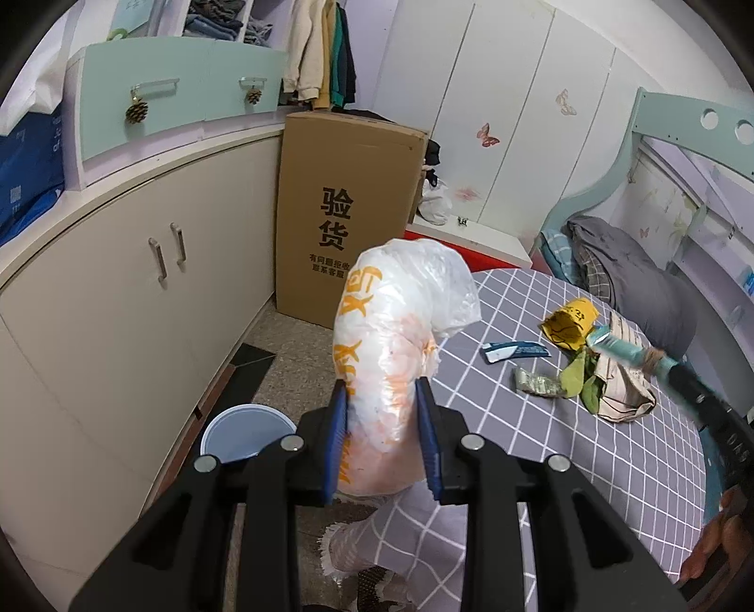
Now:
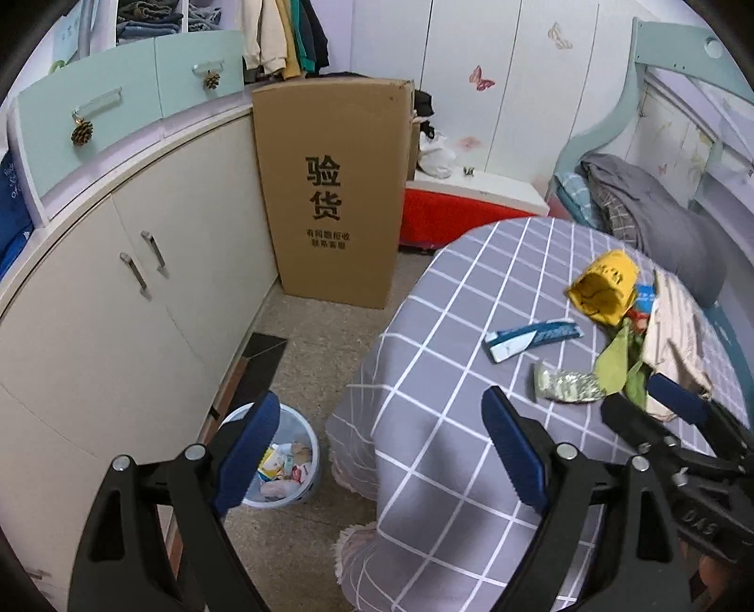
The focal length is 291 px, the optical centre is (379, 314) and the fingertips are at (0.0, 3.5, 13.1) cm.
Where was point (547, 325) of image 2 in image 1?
[525, 343]
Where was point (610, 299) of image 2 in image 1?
[574, 333]
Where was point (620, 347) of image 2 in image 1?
[579, 365]
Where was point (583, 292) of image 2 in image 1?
[553, 327]
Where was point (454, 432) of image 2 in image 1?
[463, 403]
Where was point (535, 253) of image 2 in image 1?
[519, 295]
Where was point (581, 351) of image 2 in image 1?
[549, 365]
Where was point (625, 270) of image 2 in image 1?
[586, 312]
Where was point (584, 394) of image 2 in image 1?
[550, 390]
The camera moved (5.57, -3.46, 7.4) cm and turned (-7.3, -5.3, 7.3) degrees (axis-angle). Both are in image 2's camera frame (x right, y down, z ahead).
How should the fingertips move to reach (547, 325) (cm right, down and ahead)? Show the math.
In image 1: (525, 343)
Lens distortion: large, but it has little effect on this depth
Without the rotation = (525, 343) rotated by (7.3, 5.3, -7.3) degrees = (561, 285)
Shift in y = 285 - 325 = -40 px
Pixels from centre = 285 - 314 = -29 px
Depth = (focal length * move down - pixels from centre * move ahead) / shift = (291 * (-3.46) - (-29) * 7.4) / (-40) = (-1006.86 - (-214.6)) / (-40) = -792.26 / (-40) = 19.8 cm
Right of the camera: about 13.0 cm
Down from the camera: about 0.9 cm
From the fingertips = (right, down, depth) - fingertips = (13.0, 0.9, 19.8) - (0.0, 3.5, 13.1) = (13.0, -2.6, 6.7) cm
Would the fingertips close on that exact spot? no
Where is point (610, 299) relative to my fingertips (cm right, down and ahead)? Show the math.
In image 1: (574, 333)
Lens distortion: large, but it has little effect on this depth
Without the rotation = (574, 333) rotated by (7.3, 5.3, -7.3) degrees = (615, 267)
Shift in y = 267 - 299 = -32 px
Pixels from centre = 267 - 314 = -47 px
Depth = (focal length * move down - pixels from centre * move ahead) / shift = (291 * (-3.46) - (-47) * 7.4) / (-32) = (-1006.86 - (-347.8)) / (-32) = -659.06 / (-32) = 20.6 cm
Right of the camera: about 21.5 cm
Down from the camera: about -1.4 cm
From the fingertips = (right, down, depth) - fingertips = (21.5, -1.4, 20.6) - (0.0, 3.5, 13.1) = (21.5, -4.9, 7.5) cm
Would the fingertips close on that exact spot? no
